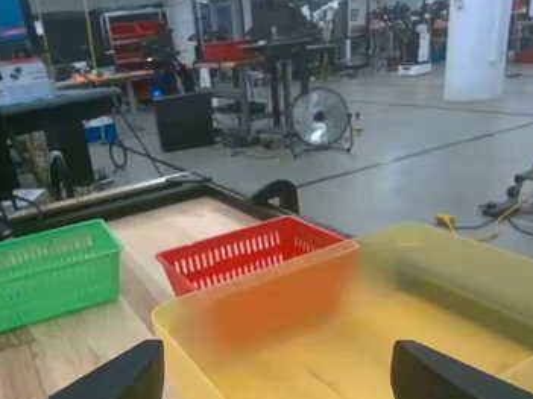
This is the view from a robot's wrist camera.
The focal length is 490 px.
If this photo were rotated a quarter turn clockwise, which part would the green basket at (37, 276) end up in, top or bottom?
top
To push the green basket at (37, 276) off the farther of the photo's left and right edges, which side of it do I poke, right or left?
left
